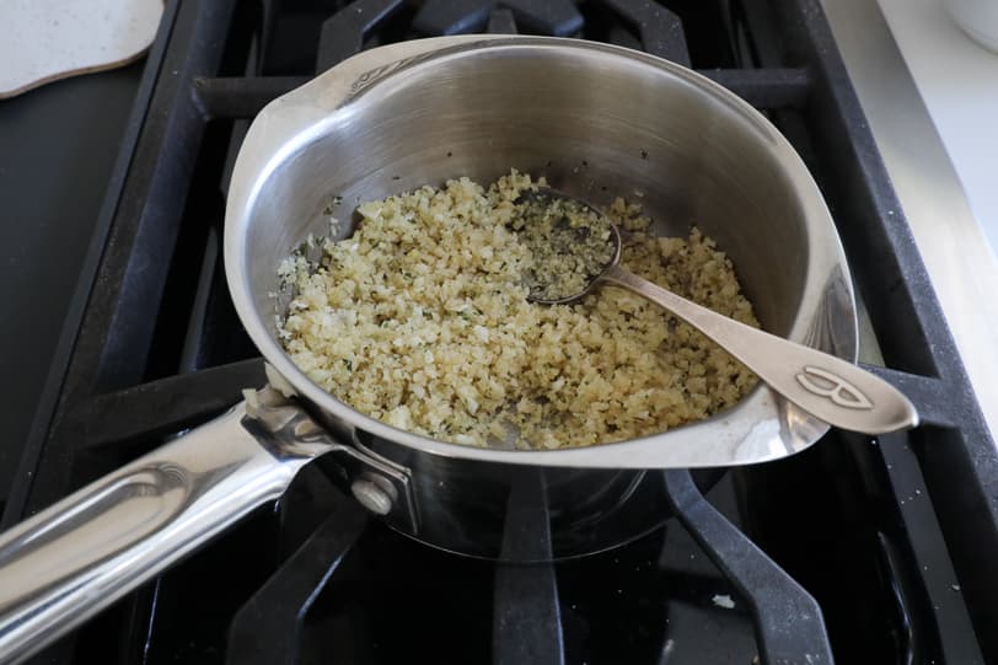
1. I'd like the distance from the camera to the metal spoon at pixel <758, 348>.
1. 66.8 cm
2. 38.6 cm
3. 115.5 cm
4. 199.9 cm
2
